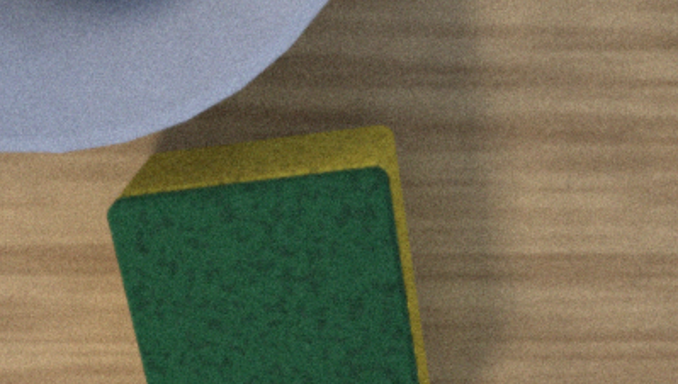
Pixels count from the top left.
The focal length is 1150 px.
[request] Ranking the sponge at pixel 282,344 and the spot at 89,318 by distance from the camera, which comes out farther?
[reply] The spot at 89,318.
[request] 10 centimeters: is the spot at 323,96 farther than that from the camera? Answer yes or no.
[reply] Yes.
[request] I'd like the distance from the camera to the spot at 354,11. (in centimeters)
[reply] About 26 centimeters.
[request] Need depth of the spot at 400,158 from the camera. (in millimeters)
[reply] About 268 millimeters.
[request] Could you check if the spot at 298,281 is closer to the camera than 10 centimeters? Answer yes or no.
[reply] No.
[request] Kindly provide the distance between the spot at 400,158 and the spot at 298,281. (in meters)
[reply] About 0.05 meters.
